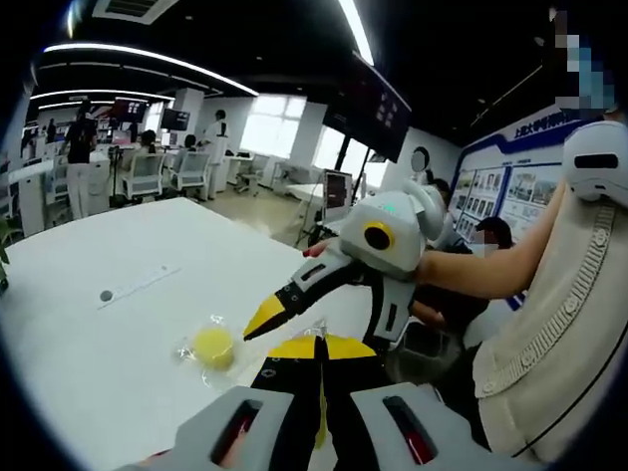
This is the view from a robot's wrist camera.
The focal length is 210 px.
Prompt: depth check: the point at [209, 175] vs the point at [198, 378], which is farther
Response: The point at [209, 175] is the more distant one.

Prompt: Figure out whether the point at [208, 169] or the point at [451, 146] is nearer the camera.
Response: The point at [208, 169] is nearer the lens.

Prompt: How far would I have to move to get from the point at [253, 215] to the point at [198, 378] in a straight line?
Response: That's roughly 336 cm.

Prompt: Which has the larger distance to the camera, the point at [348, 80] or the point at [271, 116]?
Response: Farther: the point at [271, 116]

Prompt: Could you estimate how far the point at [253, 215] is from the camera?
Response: 348 cm from the camera.

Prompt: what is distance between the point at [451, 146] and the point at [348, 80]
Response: 443 cm or so.

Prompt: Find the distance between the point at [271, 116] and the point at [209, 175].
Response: Best guess: 283 cm.

